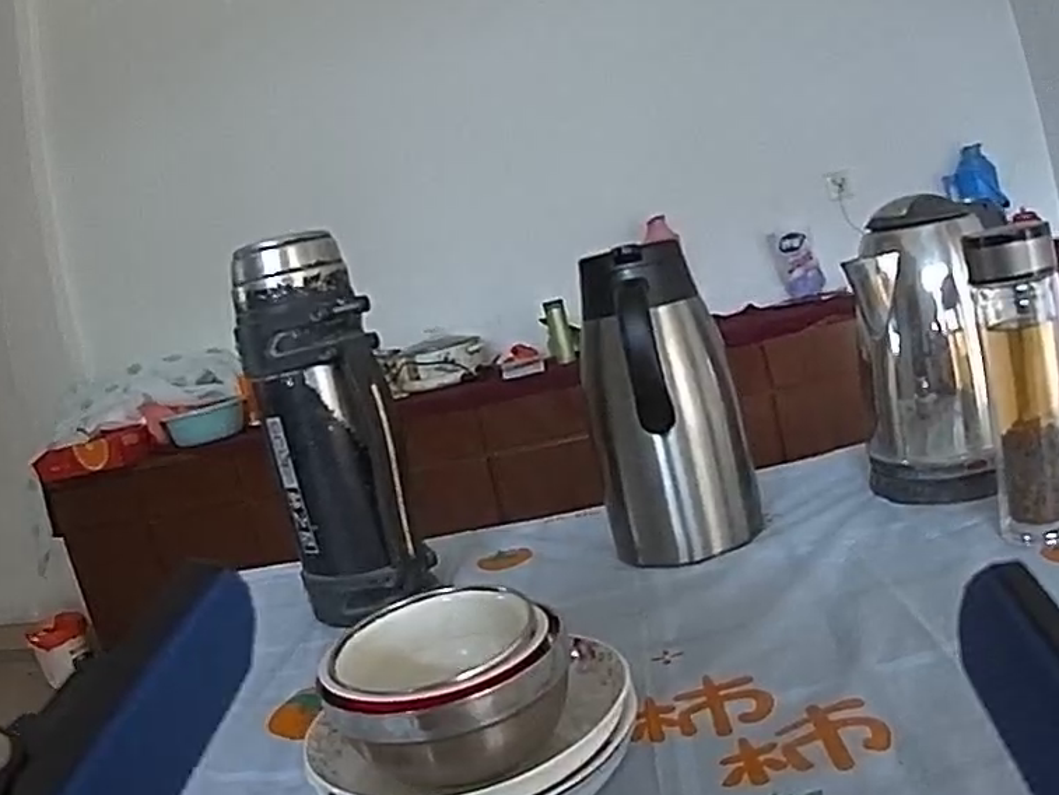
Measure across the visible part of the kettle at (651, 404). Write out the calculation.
True size ≈ 12.2 cm
Edge pixels: (589, 417), (735, 388)
Apparent size = √((735 - 589)² + (417 - 388)²) = 149 px
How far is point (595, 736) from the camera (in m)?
0.357
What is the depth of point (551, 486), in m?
2.405
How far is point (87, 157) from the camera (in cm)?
280.5
